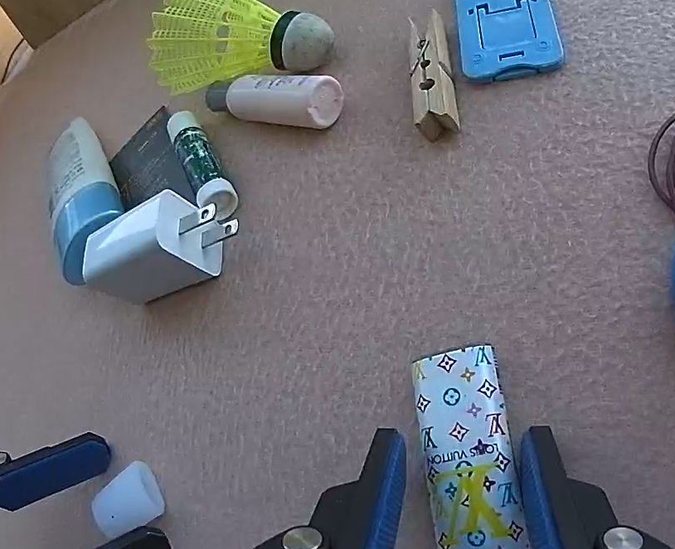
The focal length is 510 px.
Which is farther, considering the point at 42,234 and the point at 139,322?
the point at 42,234

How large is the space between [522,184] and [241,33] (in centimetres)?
13.9

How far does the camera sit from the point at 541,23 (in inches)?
6.31

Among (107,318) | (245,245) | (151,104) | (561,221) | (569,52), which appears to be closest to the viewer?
(561,221)

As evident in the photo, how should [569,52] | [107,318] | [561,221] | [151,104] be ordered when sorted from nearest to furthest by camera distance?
[561,221] < [569,52] < [107,318] < [151,104]

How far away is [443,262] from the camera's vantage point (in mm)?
148

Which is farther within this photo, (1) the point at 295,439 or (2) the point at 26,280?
(2) the point at 26,280

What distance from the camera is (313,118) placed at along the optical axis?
0.603 feet

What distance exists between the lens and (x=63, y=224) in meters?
0.221

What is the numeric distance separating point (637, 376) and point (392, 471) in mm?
65

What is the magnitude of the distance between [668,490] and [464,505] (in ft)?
0.165

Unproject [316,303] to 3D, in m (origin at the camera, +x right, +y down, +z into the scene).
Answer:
(-0.007, 0.009, 0.165)

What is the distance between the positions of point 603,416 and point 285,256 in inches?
4.53

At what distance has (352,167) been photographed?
180 mm

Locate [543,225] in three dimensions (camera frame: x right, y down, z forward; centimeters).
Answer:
(5.8, -1.4, 13.7)

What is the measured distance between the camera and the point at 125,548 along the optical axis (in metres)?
0.140

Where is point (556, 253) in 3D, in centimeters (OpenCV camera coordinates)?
(6.0, -0.6, 13.2)

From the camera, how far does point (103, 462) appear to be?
0.612 ft

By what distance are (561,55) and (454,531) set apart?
0.152m

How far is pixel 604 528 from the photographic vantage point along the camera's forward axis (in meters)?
0.072

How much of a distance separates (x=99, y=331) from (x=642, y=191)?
22.6cm

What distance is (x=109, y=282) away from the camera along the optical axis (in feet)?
0.616

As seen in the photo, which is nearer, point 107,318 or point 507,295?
point 507,295
